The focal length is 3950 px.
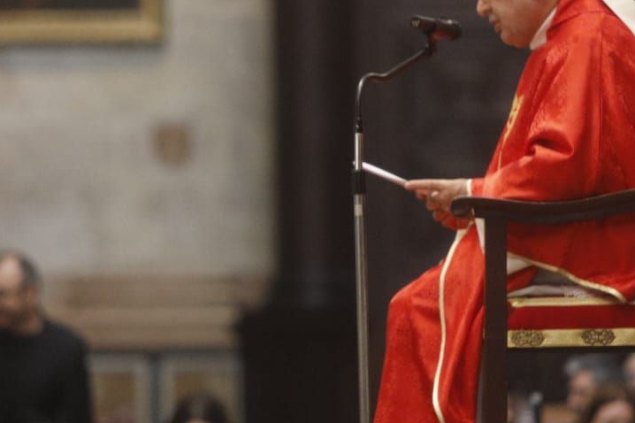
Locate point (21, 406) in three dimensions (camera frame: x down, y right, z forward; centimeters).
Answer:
(81, -123, 1645)

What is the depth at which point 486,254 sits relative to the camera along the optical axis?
9149 millimetres

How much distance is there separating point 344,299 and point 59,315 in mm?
1691

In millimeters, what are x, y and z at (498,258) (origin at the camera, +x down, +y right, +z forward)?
(110, 419, 9157)

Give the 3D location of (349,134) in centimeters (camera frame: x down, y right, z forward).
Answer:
(-40, 17, 2064)

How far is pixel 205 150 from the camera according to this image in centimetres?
2155

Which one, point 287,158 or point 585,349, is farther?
point 287,158

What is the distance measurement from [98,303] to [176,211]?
67cm

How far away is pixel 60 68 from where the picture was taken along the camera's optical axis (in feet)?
70.8

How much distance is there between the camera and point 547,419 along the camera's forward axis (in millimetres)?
18841

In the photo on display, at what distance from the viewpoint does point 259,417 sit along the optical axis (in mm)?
20507

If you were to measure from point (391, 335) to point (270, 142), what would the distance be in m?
12.2

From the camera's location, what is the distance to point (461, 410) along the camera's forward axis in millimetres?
9179

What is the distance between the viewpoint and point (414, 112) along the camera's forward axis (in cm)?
2026

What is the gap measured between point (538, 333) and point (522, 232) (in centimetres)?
31

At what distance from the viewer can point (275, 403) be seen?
67.2 feet

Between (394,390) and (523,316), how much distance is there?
0.36 m

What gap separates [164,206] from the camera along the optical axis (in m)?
21.5

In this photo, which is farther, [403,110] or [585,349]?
[403,110]

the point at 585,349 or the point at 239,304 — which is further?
the point at 239,304

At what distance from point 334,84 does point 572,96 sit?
11431mm
